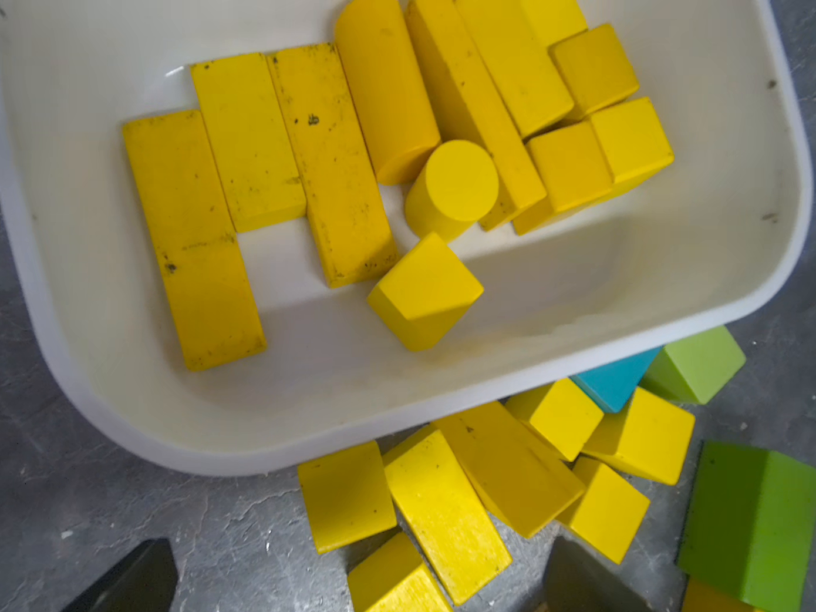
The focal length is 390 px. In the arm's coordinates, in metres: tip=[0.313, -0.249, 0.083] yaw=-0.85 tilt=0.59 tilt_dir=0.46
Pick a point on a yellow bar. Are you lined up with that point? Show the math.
Yellow bar: at (239, 106)
Spot straight below the gripper: (335, 510)
Error right in the image ≈ -0.037 m
Error up in the image ≈ 0.141 m
Image right, in the arm's axes = (cos(yaw), sin(yaw)) = (cos(-0.85), sin(-0.85)) = (0.660, -0.751)
Image up, in the arm's axes = (-sin(yaw), cos(yaw)) = (0.751, 0.660)
Move = error right * image right + error up * image up = -0.037 * (0.660, -0.751) + 0.141 * (0.751, 0.660) = (0.081, 0.121) m
Target = tip + move = (0.313, -0.249) + (0.081, 0.121) = (0.394, -0.128) m
Distance to move = sqrt(0.081^2 + 0.121^2) = 0.146 m
Lined up (within 0.02 m)? 0.146 >= 0.02, so no
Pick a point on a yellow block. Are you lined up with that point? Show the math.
Yellow block: at (212, 304)
Spot straight below the gripper: (335, 510)
Error right in the image ≈ -0.045 m
Error up in the image ≈ 0.069 m
Image right, in the arm's axes = (cos(yaw), sin(yaw)) = (cos(-0.85), sin(-0.85)) = (0.660, -0.751)
Image up, in the arm's axes = (-sin(yaw), cos(yaw)) = (0.751, 0.660)
Move = error right * image right + error up * image up = -0.045 * (0.660, -0.751) + 0.069 * (0.751, 0.660) = (0.022, 0.079) m
Target = tip + move = (0.313, -0.249) + (0.022, 0.079) = (0.335, -0.170) m
Distance to move = sqrt(0.022^2 + 0.079^2) = 0.082 m
Lined up (within 0.02 m)? 0.082 >= 0.02, so no
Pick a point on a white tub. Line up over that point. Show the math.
White tub: at (666, 262)
Spot straight below the gripper: (335, 510)
Error right in the image ≈ 0.139 m
Error up in the image ≈ 0.087 m
Image right, in the arm's axes = (cos(yaw), sin(yaw)) = (cos(-0.85), sin(-0.85)) = (0.660, -0.751)
Image up, in the arm's axes = (-sin(yaw), cos(yaw)) = (0.751, 0.660)
Move = error right * image right + error up * image up = 0.139 * (0.660, -0.751) + 0.087 * (0.751, 0.660) = (0.157, -0.047) m
Target = tip + move = (0.313, -0.249) + (0.157, -0.047) = (0.470, -0.296) m
Distance to move = sqrt(0.157^2 + (-0.047)^2) = 0.164 m
Lined up before the move (within 0.02 m)? 0.164 >= 0.02, so no
